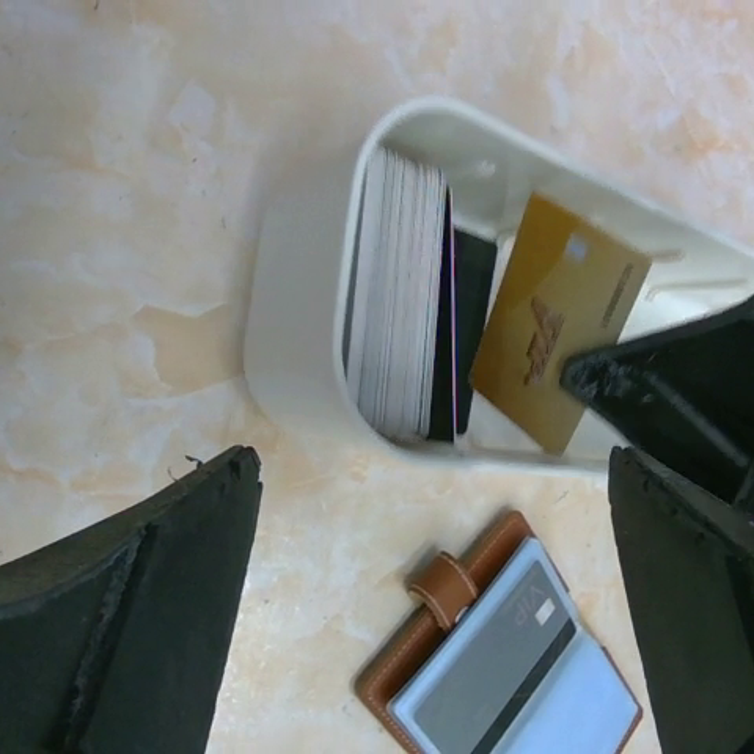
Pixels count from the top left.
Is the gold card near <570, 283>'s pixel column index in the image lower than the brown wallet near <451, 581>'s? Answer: No.
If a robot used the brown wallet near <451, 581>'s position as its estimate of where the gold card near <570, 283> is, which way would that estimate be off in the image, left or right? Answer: Left.
